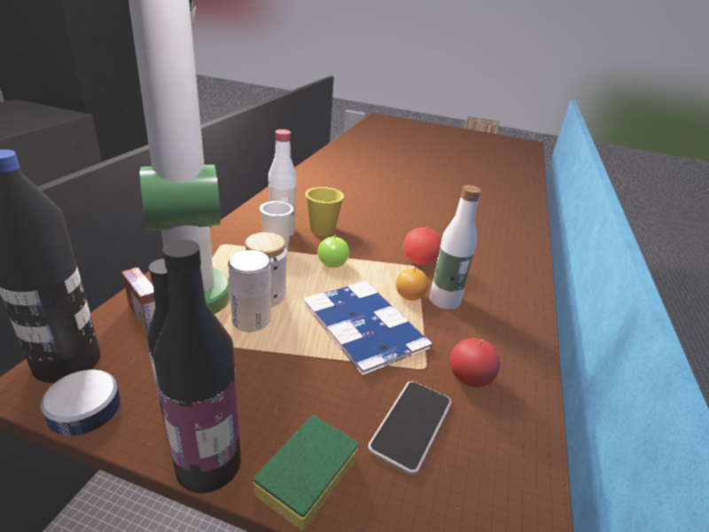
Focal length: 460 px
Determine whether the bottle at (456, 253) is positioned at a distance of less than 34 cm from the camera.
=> No.
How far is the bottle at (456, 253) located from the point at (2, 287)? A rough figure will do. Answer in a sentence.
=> The direct distance between the bottle at (456, 253) and the point at (2, 287) works out to 66 cm.
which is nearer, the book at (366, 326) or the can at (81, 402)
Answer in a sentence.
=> Depth-wise, of the book at (366, 326) and the can at (81, 402), the nearer is the can.
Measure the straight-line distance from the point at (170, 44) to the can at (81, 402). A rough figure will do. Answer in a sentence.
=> The real-world distance between the point at (170, 44) and the can at (81, 402) is approximately 47 cm.
